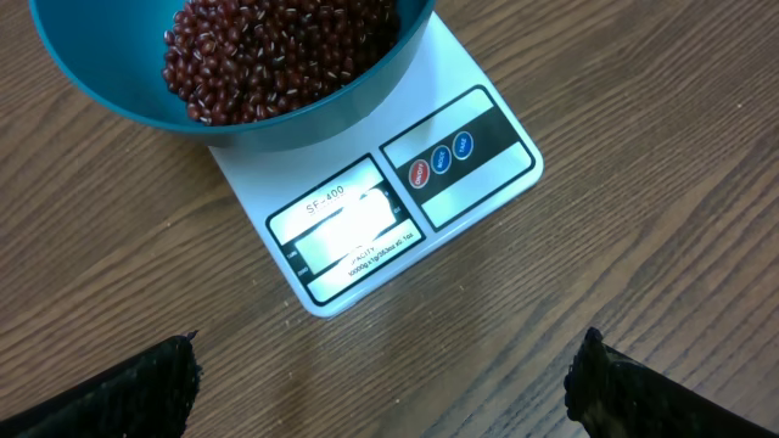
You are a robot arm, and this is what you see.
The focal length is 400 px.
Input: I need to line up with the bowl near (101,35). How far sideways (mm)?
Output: 129 millimeters to the left
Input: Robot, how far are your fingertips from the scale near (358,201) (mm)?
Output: Approximately 126 millimeters
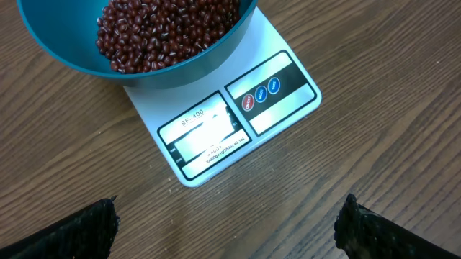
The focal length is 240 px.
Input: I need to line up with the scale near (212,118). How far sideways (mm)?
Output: 17 millimeters to the left
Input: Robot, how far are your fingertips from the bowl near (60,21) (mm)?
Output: Approximately 190 millimeters
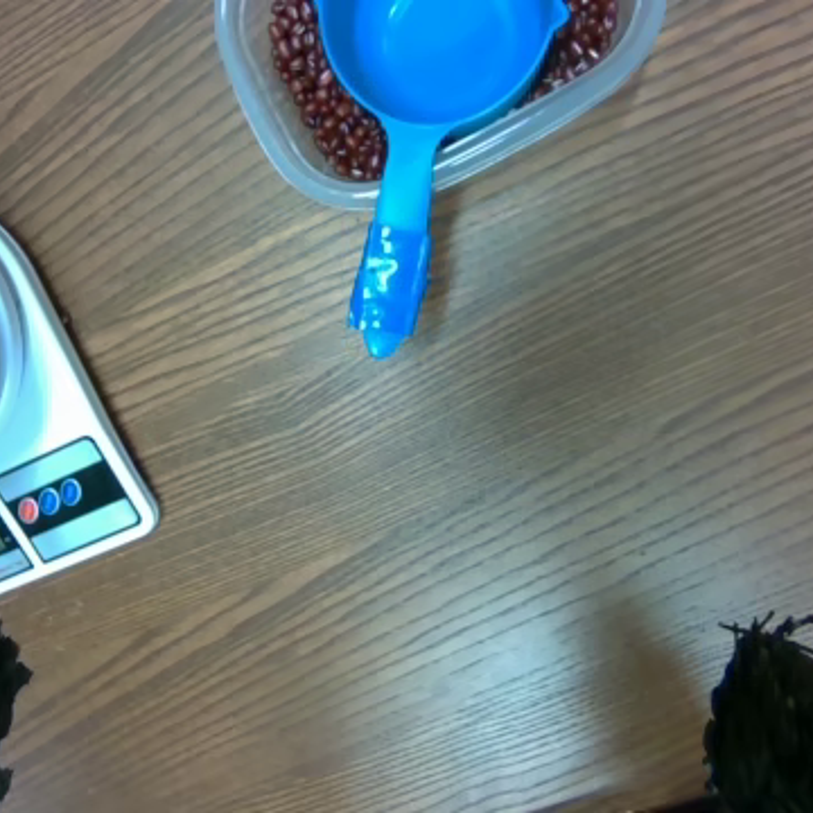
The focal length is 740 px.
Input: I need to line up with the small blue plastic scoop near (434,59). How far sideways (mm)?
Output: 24 millimeters to the right
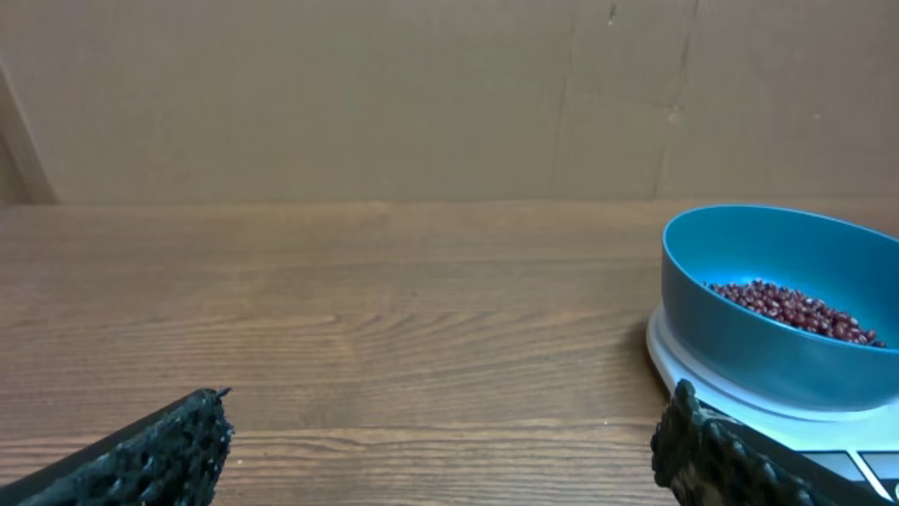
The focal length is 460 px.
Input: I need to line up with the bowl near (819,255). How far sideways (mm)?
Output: 274 millimeters to the right
